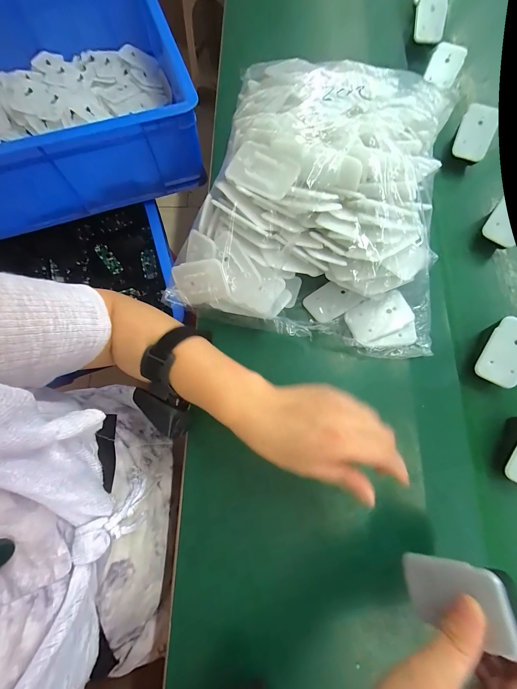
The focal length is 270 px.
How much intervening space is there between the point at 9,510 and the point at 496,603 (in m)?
0.308

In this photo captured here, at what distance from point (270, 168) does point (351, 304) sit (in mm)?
165

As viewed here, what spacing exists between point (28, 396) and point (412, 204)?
0.367 m

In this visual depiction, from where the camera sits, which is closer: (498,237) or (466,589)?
(466,589)

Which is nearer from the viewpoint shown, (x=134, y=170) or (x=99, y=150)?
(x=99, y=150)

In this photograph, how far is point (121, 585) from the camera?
272 mm

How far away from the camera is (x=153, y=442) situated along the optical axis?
0.361 meters

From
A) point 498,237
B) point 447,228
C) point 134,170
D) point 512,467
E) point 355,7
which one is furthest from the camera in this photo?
point 355,7

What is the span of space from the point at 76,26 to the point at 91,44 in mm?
41

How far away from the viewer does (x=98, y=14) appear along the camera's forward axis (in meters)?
0.440

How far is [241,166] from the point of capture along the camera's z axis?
261 mm

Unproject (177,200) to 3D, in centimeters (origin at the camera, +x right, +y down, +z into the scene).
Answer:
(-33.5, -59.5, 112.0)

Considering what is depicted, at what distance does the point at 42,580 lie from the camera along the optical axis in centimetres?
17.7

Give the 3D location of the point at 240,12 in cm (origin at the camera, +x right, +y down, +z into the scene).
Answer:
(-3.5, -64.6, 52.7)

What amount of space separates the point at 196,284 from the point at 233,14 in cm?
60.2

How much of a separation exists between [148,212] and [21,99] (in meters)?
0.246

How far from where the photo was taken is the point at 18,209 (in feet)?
1.427

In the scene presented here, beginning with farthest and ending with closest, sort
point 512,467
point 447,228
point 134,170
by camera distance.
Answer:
point 134,170, point 447,228, point 512,467

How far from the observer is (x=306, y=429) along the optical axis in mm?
199

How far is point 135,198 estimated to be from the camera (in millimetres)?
487

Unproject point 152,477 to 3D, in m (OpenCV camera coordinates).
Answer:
(-0.129, 0.163, 0.331)

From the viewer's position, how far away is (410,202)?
0.876 ft

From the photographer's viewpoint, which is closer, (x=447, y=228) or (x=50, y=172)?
(x=447, y=228)
